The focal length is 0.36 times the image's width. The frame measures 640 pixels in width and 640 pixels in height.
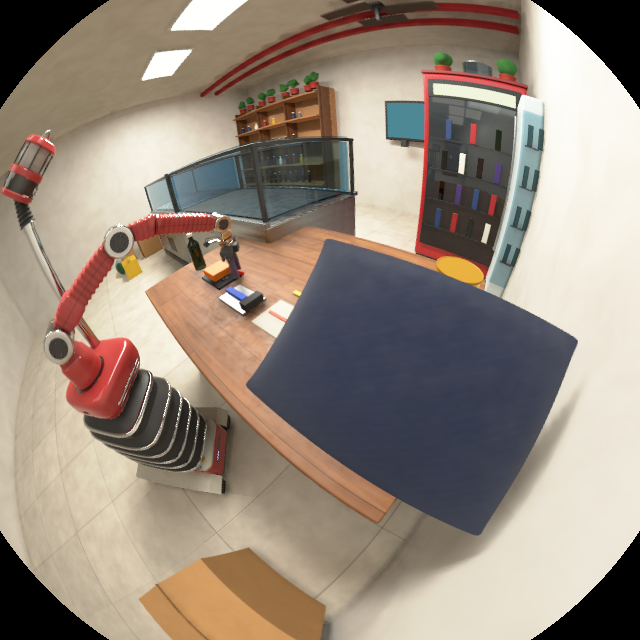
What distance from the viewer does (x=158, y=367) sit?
1.604m

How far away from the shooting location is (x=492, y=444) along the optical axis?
310 mm

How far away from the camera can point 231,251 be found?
0.872m

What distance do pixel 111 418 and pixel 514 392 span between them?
3.798 feet

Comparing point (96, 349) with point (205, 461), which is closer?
point (96, 349)

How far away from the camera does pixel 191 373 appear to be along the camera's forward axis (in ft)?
5.104

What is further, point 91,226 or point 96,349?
point 91,226

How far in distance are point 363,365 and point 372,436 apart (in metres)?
0.151

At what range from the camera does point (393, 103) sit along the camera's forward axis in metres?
2.513

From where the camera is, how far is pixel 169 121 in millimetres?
3030

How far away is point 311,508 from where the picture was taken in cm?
88.3

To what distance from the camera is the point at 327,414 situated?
0.474 meters

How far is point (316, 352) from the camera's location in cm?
52.7

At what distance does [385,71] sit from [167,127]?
15.327 ft

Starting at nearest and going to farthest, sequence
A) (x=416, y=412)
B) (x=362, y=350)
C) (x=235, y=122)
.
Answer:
1. (x=416, y=412)
2. (x=362, y=350)
3. (x=235, y=122)

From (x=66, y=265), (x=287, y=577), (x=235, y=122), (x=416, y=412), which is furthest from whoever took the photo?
(x=235, y=122)

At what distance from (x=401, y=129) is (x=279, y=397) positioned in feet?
14.186

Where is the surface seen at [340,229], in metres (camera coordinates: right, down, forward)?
(0.171, -0.753, 1.819)

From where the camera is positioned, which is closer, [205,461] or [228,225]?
[228,225]

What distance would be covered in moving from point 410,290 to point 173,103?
645.3cm

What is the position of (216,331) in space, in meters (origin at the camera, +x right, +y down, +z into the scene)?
(-0.376, 0.042, 0.783)

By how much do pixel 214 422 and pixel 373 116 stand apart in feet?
16.257

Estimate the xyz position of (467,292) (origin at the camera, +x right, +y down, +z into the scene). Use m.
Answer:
(0.317, -0.059, 0.424)
